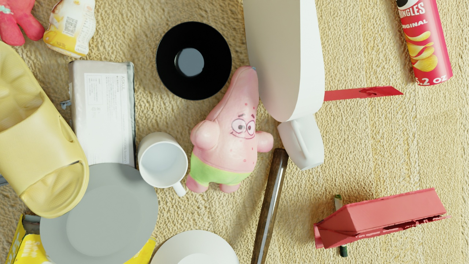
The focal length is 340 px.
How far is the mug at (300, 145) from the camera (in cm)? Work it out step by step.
Edge pixels: (294, 119), (310, 168)
Physical size ≈ 9.3 cm
Size in the image = √((310 - 294)² + (168 - 119)²) = 52 px
Distance from the camera = focal length · physical size / size in the image = 340 · 9.3 / 52 = 60.8 cm
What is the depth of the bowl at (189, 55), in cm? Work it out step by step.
Edge pixels: (193, 21), (193, 100)
Physical size ≈ 13.2 cm
Size in the image = 100 - 21 = 79 px
Distance from the camera = focal length · physical size / size in the image = 340 · 13.2 / 79 = 56.8 cm
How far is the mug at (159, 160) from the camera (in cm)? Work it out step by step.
Edge pixels: (162, 131), (162, 188)
Physical size ≈ 9.4 cm
Size in the image = 188 - 131 = 57 px
Distance from the camera = focal length · physical size / size in the image = 340 · 9.4 / 57 = 56.1 cm
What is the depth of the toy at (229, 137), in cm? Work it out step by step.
Edge pixels: (258, 90), (187, 187)
Physical size ≈ 20.6 cm
Size in the image = √((258 - 187)² + (187 - 90)²) = 120 px
Distance from the camera = focal length · physical size / size in the image = 340 · 20.6 / 120 = 58.4 cm
